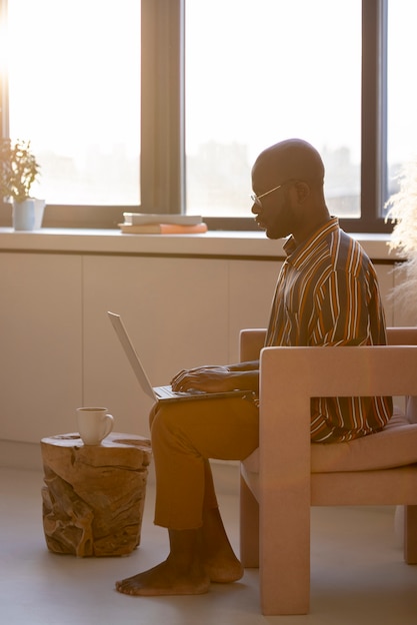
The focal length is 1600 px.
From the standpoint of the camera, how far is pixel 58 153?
715 centimetres

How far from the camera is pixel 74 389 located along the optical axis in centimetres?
638

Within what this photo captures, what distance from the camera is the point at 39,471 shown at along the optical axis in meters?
6.53

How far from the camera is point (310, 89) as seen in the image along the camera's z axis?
630 cm

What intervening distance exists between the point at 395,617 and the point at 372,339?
712 mm

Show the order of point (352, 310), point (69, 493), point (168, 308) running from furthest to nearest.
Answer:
point (168, 308), point (69, 493), point (352, 310)

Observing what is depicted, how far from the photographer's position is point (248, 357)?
4.73m

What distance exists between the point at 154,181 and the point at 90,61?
0.62m

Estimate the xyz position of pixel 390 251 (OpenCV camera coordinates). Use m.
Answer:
(0.60, -0.20, 5.30)

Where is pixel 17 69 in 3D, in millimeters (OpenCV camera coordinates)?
(-867, -1106, 7245)

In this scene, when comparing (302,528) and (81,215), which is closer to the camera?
(302,528)

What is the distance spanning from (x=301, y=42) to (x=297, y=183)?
7.37ft

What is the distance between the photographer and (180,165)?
6.81 meters

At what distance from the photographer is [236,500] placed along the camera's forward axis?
19.2 ft

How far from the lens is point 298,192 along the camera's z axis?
13.8ft

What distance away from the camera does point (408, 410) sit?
15.2 feet

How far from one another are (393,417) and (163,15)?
2.89m

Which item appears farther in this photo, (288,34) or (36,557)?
(288,34)

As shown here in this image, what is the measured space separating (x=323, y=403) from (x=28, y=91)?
3.58 m

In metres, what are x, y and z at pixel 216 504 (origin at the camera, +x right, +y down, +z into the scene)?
(0.02, 0.53, 4.43)

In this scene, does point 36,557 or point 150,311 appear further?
point 150,311

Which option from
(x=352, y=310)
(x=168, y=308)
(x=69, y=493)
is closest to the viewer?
(x=352, y=310)

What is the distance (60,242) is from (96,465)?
176cm
